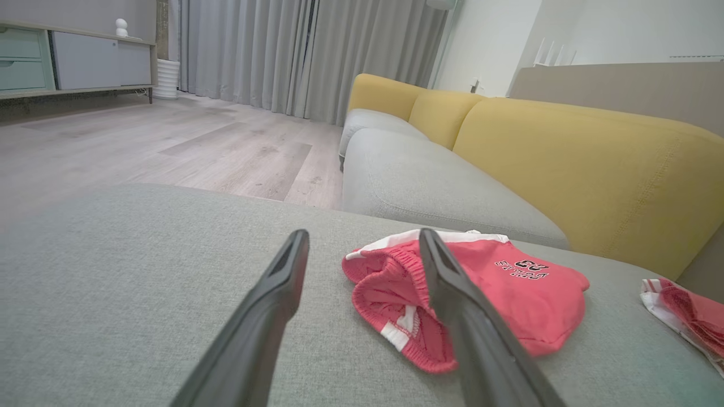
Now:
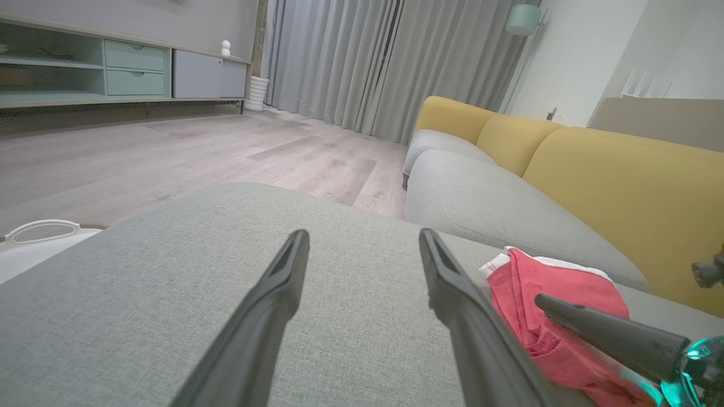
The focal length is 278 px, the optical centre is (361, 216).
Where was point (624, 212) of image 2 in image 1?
[542, 175]
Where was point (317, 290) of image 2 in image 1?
[194, 321]
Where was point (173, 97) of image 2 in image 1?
[58, 89]
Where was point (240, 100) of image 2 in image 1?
[147, 88]
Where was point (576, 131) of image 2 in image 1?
[497, 102]
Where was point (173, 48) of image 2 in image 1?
[49, 30]
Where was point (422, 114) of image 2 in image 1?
[354, 93]
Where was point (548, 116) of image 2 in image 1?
[472, 89]
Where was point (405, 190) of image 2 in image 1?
[342, 172]
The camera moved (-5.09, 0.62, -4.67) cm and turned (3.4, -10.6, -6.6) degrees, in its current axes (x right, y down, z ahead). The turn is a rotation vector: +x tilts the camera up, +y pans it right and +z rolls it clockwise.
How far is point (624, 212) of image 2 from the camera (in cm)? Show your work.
Same point in image 1: (542, 175)
Lens distortion: too large to triangulate
Depth ≈ 83.1 cm
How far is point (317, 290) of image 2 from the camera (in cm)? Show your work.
Same point in image 1: (194, 321)
Lens distortion: small
With the camera's turn undone = (194, 321) rotated by (-3.4, 10.6, 6.6) degrees = (244, 314)
Disparity in x = 244 - 317 = -73 px
Pixels from centre = 244 - 361 = -117 px
Depth = (focal length × move right - pixels from centre × move ahead) / disparity = (278 × (-5.09) - (-117) × (-4.67)) / (-73) = (-1415.02 - 546.39) / (-73) = -1961.41 / (-73) = 26.9 cm
